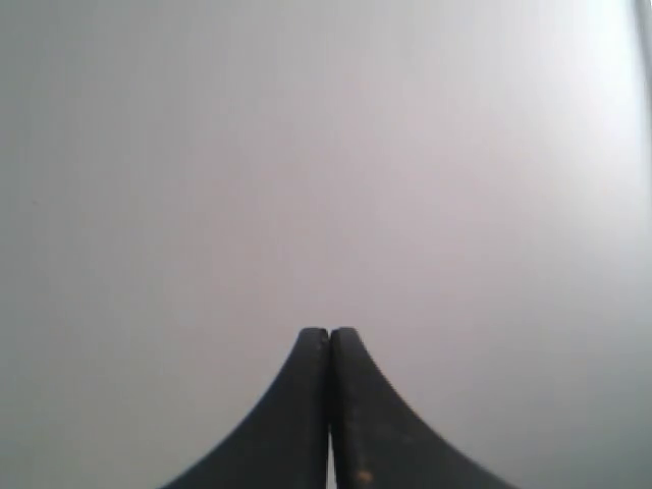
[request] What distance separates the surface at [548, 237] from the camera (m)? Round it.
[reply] 0.60 m
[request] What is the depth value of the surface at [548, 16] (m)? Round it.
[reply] 0.62 m
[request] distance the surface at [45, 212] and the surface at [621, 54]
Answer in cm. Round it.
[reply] 69 cm
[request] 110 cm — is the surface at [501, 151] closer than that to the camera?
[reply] Yes
